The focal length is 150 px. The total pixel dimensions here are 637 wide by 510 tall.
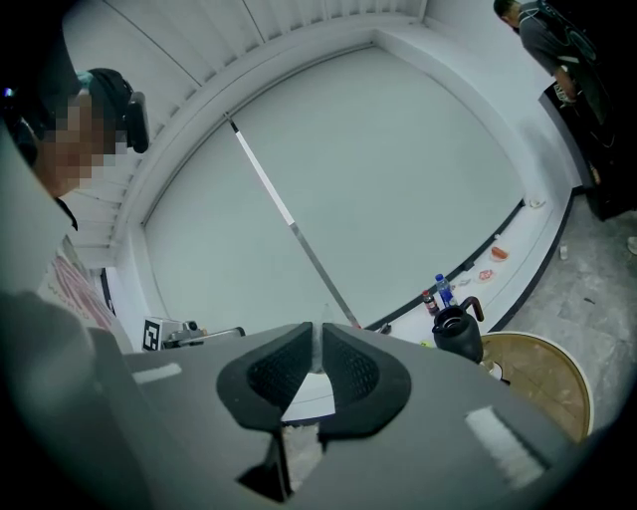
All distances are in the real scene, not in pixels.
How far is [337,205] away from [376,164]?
1.156 ft

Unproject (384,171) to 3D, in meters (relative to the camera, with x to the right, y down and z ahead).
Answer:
(0.393, -0.470, 0.796)

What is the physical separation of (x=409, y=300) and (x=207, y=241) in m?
1.483

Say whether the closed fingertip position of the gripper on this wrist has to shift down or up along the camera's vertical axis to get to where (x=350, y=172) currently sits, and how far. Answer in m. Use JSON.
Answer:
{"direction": "up", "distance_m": 0.519}

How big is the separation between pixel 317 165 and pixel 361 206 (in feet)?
1.253

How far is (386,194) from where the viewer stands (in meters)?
0.798

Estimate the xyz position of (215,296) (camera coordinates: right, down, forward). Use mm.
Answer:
(-818, 362, 1030)

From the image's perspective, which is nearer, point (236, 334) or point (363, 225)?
point (236, 334)

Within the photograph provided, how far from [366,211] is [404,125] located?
702 millimetres

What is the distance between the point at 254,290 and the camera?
960 mm

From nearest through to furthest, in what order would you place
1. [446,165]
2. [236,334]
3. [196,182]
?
1. [236,334]
2. [446,165]
3. [196,182]

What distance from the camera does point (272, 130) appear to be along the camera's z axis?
928 millimetres

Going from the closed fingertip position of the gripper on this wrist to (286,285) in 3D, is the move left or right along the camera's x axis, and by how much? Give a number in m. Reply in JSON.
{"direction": "left", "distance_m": 0.197}

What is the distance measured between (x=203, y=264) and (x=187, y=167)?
3.318 ft

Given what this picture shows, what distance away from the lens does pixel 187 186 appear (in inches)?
43.09

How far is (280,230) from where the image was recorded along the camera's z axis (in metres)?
0.917

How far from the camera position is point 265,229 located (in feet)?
3.069

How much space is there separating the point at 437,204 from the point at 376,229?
418 mm

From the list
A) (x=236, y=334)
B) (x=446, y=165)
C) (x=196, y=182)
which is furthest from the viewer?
(x=196, y=182)

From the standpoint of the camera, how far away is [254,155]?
0.953 metres

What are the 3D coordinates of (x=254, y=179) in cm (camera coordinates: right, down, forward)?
(-45.1, -49.6, 95.1)

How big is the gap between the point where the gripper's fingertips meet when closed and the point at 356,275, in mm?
771

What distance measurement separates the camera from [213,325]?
1.051m

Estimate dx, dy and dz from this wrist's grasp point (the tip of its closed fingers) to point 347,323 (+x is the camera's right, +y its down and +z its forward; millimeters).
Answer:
(184, 390, 750)

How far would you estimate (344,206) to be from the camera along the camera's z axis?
0.843 meters

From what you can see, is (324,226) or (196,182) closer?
(324,226)
